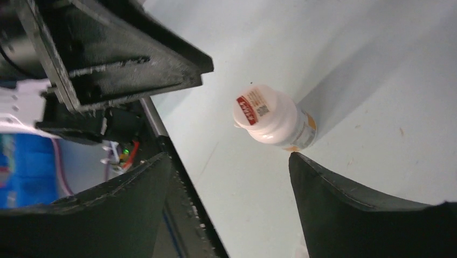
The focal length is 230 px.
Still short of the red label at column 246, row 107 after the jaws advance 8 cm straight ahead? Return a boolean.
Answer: false
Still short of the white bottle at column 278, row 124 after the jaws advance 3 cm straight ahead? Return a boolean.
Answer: true
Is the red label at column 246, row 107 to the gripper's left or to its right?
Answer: right
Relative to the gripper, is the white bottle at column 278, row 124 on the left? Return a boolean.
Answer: false
